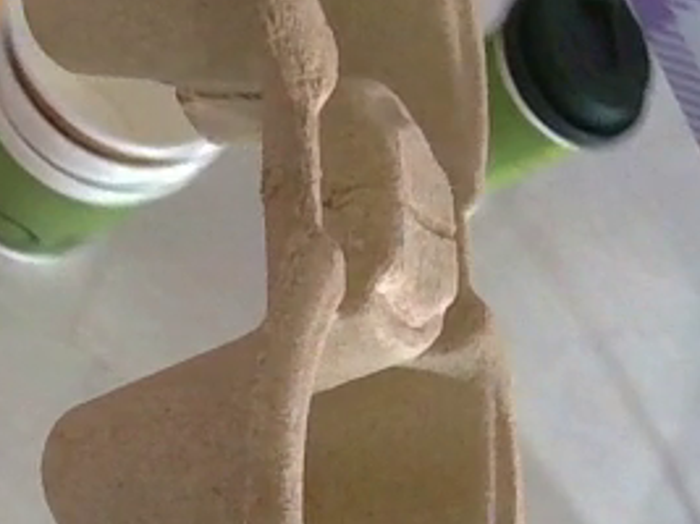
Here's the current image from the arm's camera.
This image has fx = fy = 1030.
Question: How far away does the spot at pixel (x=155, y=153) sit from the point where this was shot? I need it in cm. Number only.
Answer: 33.9

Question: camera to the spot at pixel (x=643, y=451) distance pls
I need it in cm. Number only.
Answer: 62.4

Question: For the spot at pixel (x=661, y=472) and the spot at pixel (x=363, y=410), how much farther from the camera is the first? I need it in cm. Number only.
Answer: 45.4

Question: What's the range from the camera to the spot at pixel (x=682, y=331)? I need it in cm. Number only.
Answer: 67.9

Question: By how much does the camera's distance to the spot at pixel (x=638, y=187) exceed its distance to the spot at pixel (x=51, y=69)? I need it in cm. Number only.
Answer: 37.3

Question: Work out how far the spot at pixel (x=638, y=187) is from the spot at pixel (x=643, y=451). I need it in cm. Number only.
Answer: 18.0

